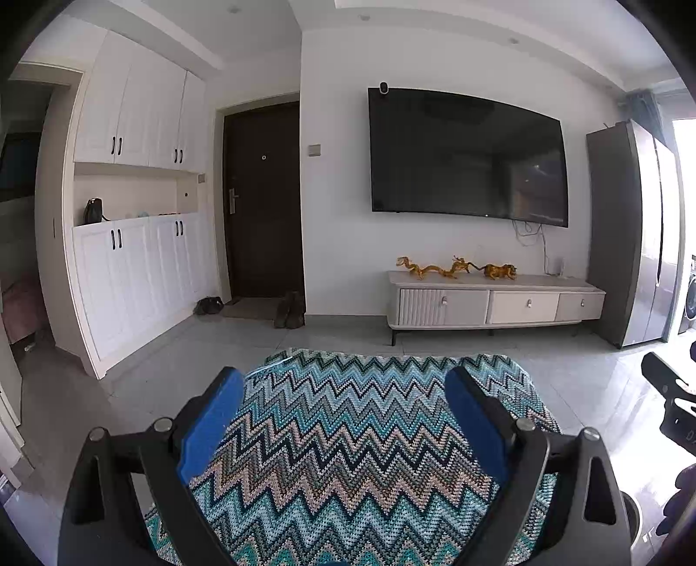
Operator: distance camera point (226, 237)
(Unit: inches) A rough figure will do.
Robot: 100 in
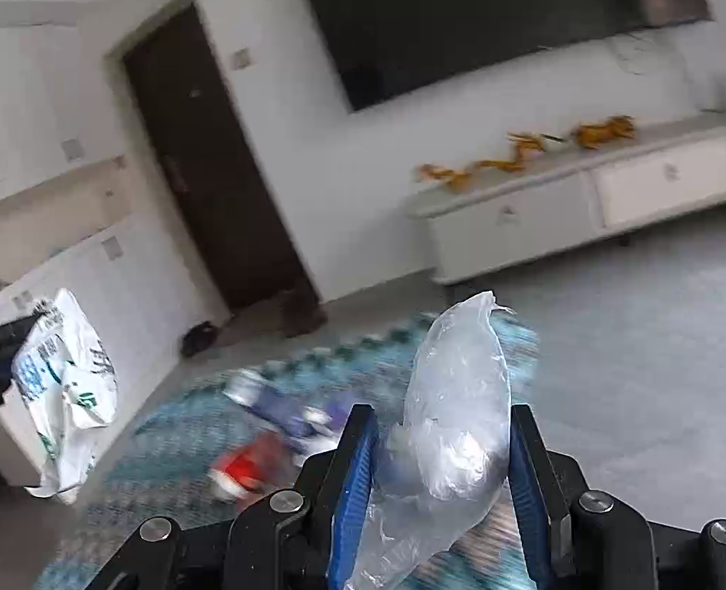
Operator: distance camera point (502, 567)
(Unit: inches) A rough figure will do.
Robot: 9 in
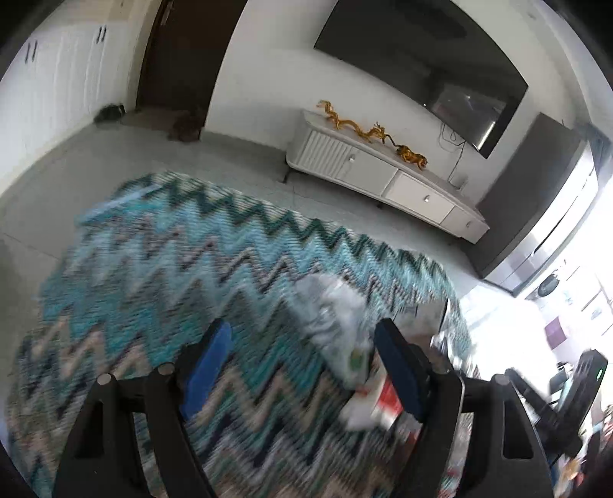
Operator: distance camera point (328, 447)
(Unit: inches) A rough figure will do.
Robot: 6 in
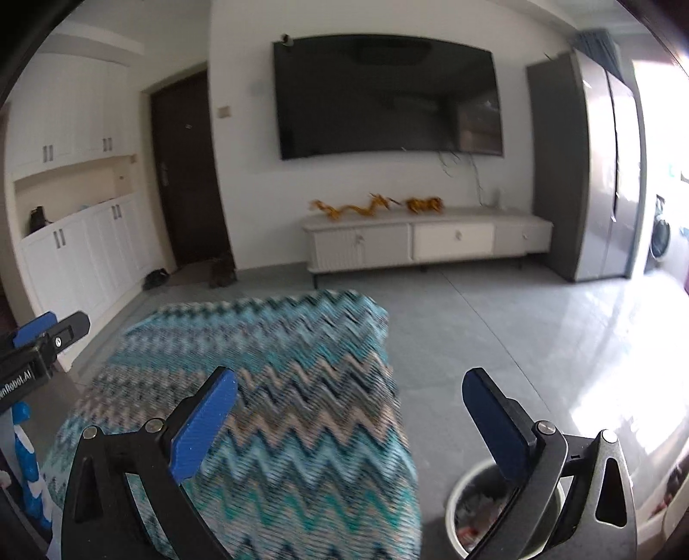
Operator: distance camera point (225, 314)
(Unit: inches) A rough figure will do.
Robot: 22 in
